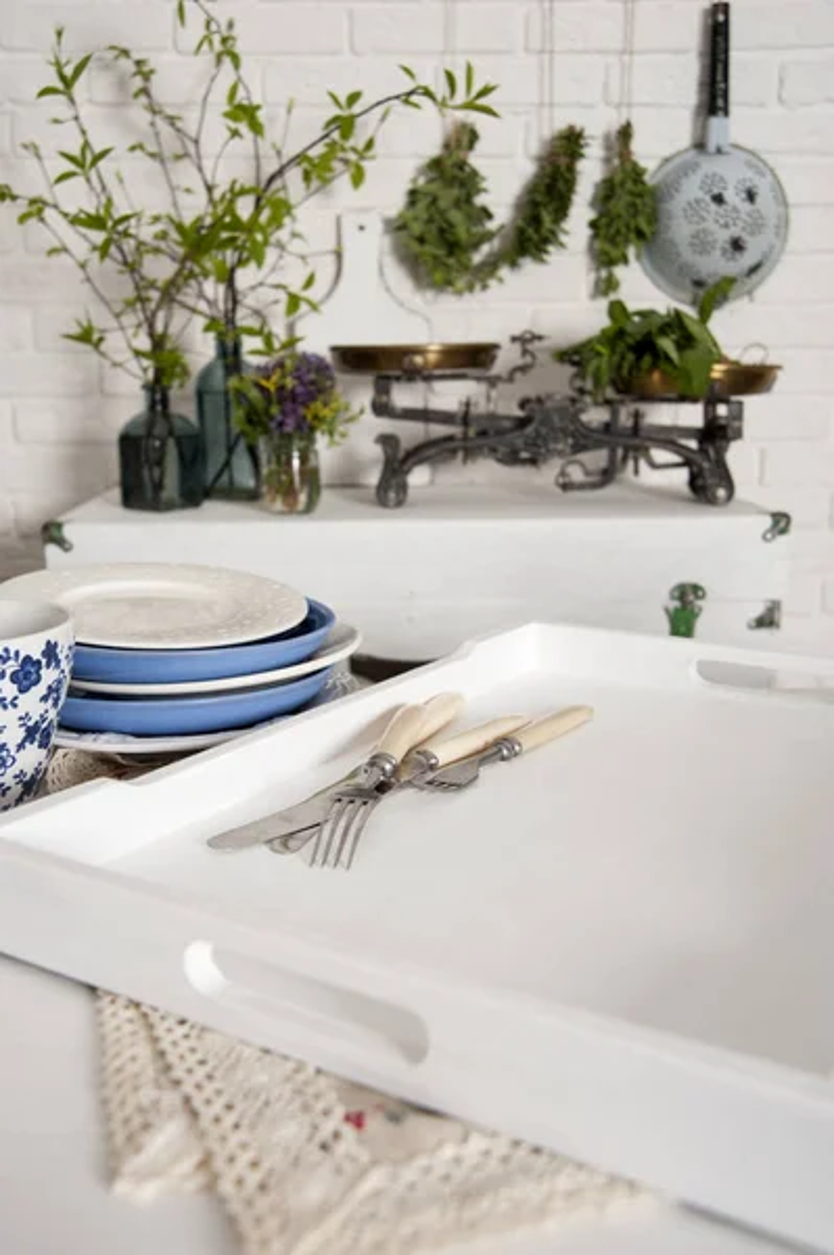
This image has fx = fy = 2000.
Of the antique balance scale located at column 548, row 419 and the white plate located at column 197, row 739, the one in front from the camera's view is the white plate.
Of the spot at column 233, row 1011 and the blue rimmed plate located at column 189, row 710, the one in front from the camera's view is the spot at column 233, row 1011.
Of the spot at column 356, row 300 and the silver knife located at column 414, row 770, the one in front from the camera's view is the silver knife located at column 414, row 770.
